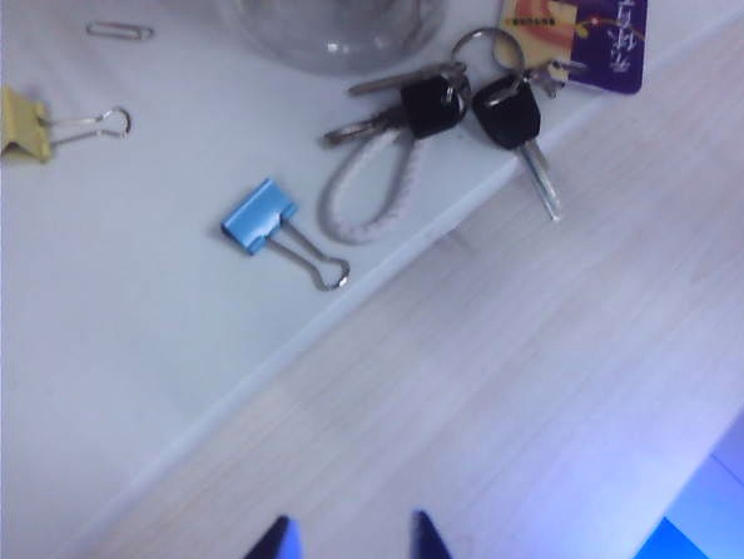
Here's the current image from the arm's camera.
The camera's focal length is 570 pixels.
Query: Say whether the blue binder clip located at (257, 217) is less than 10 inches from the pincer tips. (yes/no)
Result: yes
